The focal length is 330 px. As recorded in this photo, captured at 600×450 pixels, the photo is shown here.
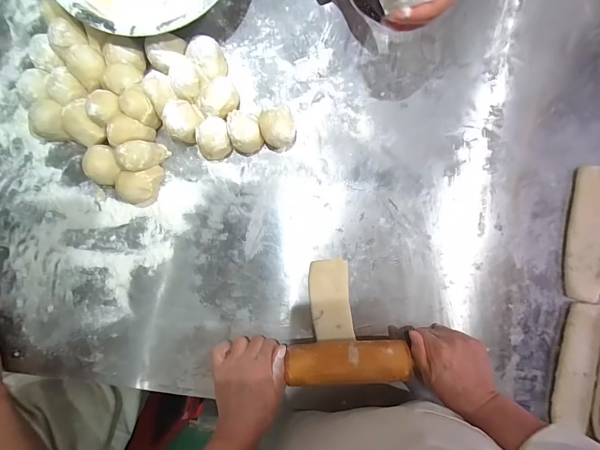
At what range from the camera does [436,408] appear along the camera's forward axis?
0.40 metres

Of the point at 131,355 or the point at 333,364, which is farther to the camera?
the point at 131,355

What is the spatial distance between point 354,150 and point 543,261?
1.068ft

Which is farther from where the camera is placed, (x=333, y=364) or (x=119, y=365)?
(x=119, y=365)

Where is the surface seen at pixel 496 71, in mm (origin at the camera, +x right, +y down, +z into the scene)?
(297, -232, 494)

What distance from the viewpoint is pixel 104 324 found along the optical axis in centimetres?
50.0

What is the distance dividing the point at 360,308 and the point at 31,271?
20.06 inches

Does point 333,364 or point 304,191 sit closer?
point 333,364

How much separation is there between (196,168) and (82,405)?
0.54 m

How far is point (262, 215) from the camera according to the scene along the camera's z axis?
1.635 ft

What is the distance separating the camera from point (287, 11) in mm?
502

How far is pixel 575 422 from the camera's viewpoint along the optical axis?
18.28 inches

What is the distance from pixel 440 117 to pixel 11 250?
2.266ft

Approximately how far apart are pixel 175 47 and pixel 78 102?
15.8cm

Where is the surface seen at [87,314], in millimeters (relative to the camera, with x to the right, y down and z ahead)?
(-326, 136, 500)

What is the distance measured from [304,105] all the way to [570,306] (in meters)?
0.49

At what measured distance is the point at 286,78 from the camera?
498mm

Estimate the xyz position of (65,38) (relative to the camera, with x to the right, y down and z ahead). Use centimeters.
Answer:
(-32.2, -25.6, 44.8)

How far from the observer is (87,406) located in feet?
2.13

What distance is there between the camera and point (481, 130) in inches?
19.35

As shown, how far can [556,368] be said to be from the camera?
18.87 inches
